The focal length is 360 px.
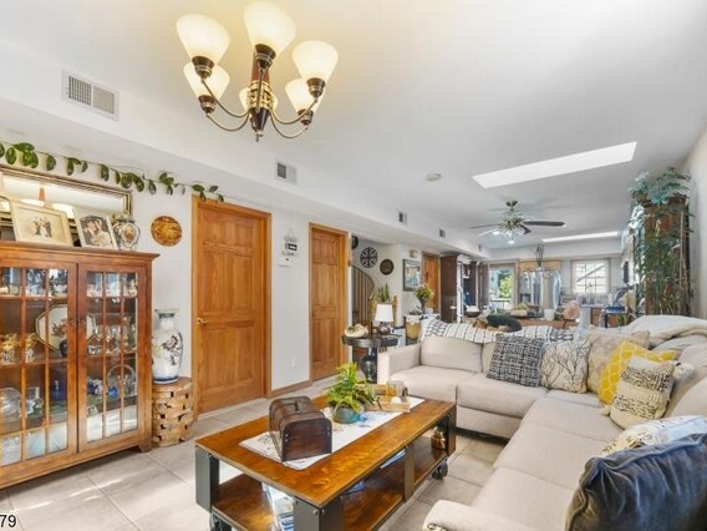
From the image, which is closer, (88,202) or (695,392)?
(695,392)

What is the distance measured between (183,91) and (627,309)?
588 cm

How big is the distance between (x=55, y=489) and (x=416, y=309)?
575cm

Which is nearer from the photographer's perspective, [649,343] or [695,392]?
[695,392]

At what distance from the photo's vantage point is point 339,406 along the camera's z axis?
1941mm

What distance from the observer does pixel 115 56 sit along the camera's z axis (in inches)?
78.0

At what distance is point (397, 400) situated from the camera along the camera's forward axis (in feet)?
7.21

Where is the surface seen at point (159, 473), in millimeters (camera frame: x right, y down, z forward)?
(-1275, 1363, 2348)

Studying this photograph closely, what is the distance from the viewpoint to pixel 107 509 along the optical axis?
1960 millimetres

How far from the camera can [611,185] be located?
4.53 metres

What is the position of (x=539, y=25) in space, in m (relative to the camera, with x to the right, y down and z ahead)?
(0.90, -1.16, 1.76)

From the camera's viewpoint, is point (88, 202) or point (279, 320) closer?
point (88, 202)

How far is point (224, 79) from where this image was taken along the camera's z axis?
1705mm

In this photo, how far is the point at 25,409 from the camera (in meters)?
2.12

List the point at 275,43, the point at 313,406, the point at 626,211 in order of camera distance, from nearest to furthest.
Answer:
the point at 275,43 → the point at 313,406 → the point at 626,211

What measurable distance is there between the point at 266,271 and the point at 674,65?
12.0ft

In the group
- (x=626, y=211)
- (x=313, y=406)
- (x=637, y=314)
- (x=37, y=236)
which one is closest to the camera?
(x=313, y=406)

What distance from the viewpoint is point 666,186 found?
3.23 metres

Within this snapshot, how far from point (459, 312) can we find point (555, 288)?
10.2ft

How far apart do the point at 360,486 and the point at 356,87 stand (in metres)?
2.29

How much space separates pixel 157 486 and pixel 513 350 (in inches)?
108

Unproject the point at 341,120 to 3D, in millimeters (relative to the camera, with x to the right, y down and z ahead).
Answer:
(-93, -1109, 2757)

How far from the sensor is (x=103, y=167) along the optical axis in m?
2.74
